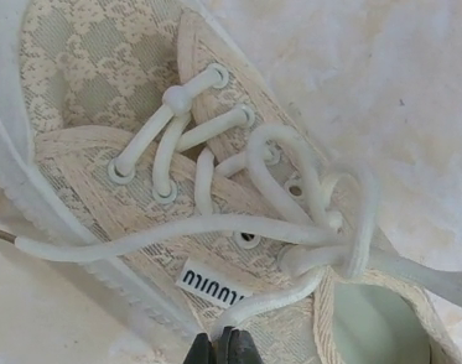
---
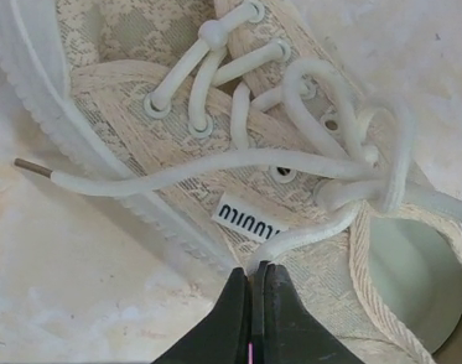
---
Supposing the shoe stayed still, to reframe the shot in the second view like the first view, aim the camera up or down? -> Up.
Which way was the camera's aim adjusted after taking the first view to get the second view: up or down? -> Down.
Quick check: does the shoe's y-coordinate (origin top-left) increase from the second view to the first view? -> Yes.
